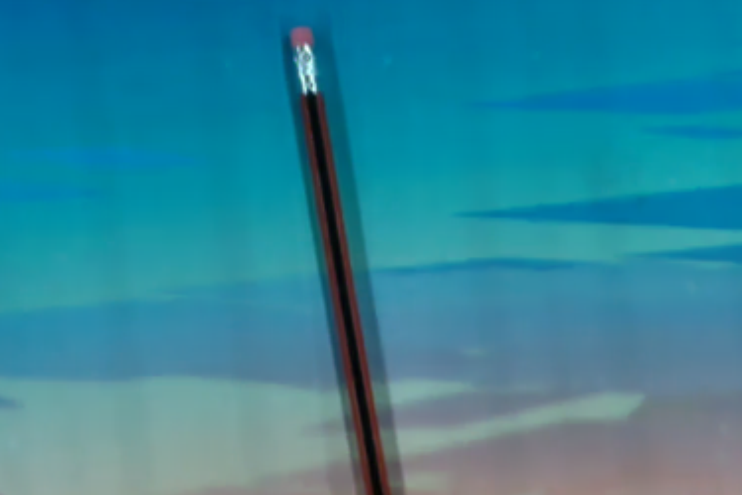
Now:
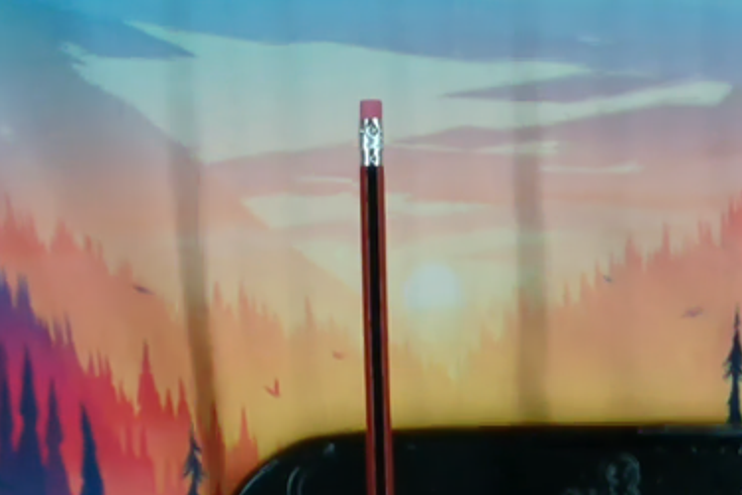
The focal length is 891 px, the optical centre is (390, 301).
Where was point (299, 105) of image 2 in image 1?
[143, 449]
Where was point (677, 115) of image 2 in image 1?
[584, 433]
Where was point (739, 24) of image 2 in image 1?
[652, 323]
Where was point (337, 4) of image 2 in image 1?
[178, 334]
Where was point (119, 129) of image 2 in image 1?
out of view
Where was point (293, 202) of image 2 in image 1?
out of view
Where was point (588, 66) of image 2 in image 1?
[474, 382]
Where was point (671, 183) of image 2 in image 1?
out of view
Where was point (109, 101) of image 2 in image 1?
out of view
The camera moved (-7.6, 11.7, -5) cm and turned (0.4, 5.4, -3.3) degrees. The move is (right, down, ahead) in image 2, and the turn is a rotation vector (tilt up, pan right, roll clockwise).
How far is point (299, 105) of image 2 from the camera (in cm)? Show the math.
In image 1: (143, 449)
Lens distortion: small
Corrected for the turn = (143, 449) rotated by (-0.4, -5.4, 3.3) degrees = (41, 443)
Disparity in y = 443 - 105 = 338 px
Pixels from centre = 443 - 301 = 142 px
Depth = (focal length · move down - pixels from centre · move ahead) / disparity = (891 · 11.7 - 142 · (-5)) / 338 = (10424.7 - (-710)) / 338 = 11134.7 / 338 = 32.9 cm
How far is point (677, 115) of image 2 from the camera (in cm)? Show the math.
In image 1: (584, 433)
Lens distortion: small
Corrected for the turn = (584, 433) rotated by (-0.4, -5.4, 3.3) degrees = (490, 446)
Disparity in y = 446 - 115 = 331 px
Pixels from centre = 446 - 301 = 145 px
Depth = (focal length · move down - pixels from centre · move ahead) / disparity = (891 · 11.7 - 145 · (-5)) / 331 = (10424.7 - (-725)) / 331 = 11149.7 / 331 = 33.7 cm
